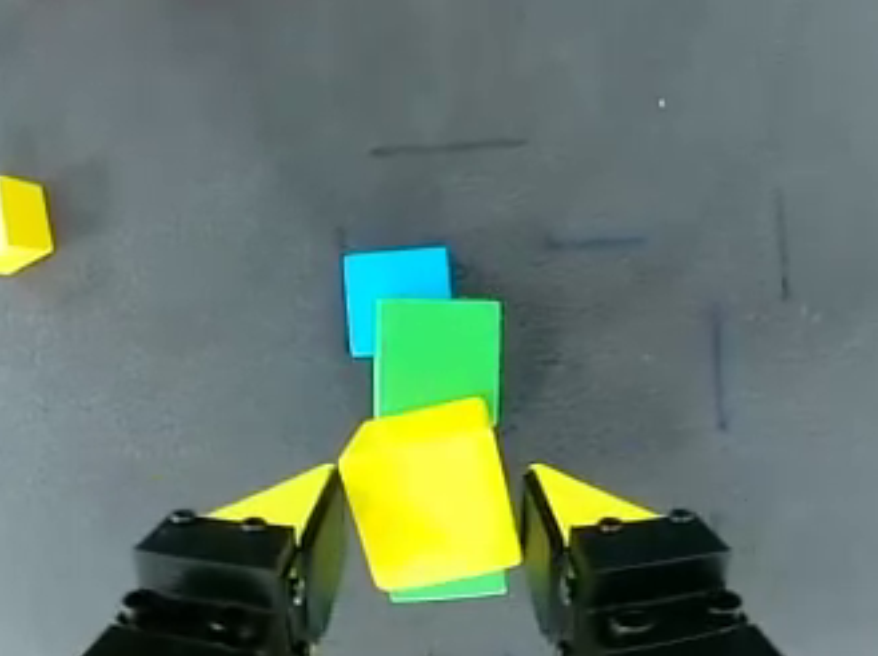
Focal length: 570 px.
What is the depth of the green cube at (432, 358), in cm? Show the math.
True size: about 2.9 cm
Endpoints: (374, 357), (497, 361)
Size in the image = sqrt((497 - 374)^2 + (361 - 357)^2) = 123 px
Distance = focal length * true size / size in the image = 570 * 2.9 / 123 = 13.4 cm
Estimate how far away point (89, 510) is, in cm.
18.7
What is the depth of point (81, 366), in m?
0.19
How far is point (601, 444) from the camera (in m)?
0.19
